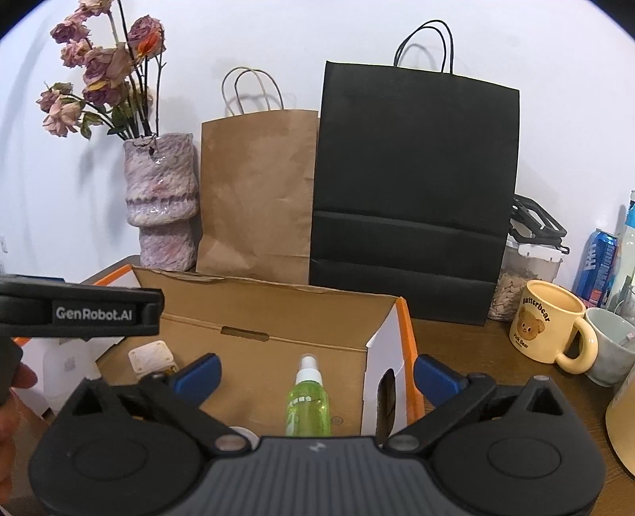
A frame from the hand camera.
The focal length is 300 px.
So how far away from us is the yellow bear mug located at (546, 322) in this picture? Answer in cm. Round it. Its depth is about 28 cm.
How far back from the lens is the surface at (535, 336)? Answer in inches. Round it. About 11 in from the camera.
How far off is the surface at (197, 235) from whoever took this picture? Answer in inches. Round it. Its depth is about 20 in.
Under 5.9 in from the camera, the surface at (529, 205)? No.
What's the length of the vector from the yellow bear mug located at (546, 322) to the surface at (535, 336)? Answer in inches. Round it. Best guess: 1 in.
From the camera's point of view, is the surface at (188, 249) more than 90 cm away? No.
